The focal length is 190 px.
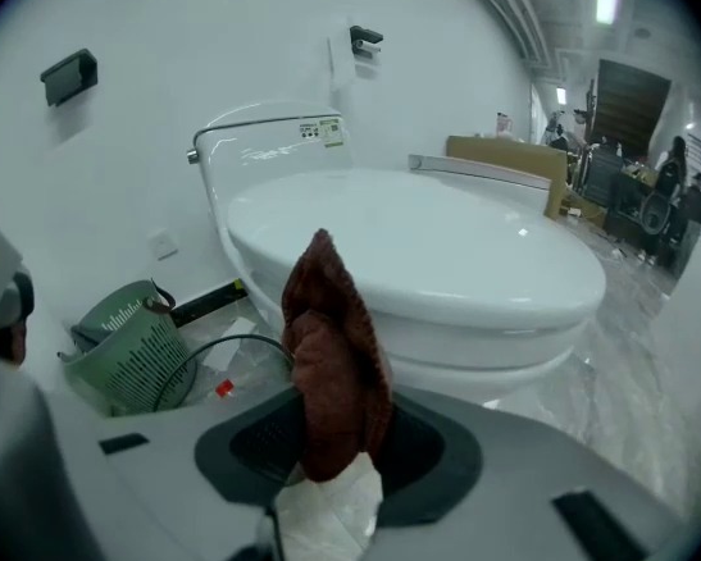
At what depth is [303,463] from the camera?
8.7cm

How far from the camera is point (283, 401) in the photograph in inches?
3.02

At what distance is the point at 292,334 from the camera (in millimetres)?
96

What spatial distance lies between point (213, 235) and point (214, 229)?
0.021 m

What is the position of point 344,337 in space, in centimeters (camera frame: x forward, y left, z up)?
(9.1, 0.3, -2.8)

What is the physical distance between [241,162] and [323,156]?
0.206 metres

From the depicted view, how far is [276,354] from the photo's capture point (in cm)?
57.0

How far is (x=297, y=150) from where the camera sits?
414 mm

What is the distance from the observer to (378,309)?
0.266 feet

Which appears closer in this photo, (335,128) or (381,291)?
(381,291)

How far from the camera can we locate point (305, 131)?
40.8 centimetres

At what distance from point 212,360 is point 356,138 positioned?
1.128 m

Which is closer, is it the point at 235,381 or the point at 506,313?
the point at 506,313

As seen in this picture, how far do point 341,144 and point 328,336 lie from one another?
0.539m

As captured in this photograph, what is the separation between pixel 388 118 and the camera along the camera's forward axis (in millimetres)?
866

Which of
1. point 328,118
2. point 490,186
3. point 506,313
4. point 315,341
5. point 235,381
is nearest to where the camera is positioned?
point 506,313

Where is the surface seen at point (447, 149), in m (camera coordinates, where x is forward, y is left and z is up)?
(1.218, -0.734, 0.981)

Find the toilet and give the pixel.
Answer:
[433,258]
